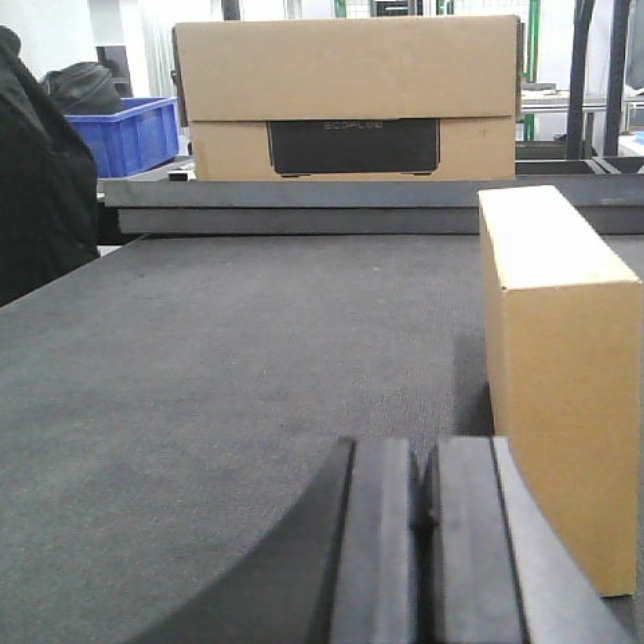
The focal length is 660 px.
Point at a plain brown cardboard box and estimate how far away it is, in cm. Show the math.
Position in the image: (251, 74)
Edge pixels: (186, 102), (516, 97)
Apparent size = √((516 − 186)² + (102 − 97)²) = 330 px
Real size ≈ 46.3 cm
Depth = focal length × real size ÷ apparent size = 660 × 46.3 ÷ 330 = 92.6 cm
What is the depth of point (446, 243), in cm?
89.7
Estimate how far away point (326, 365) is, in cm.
55.4
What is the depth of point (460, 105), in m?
0.921
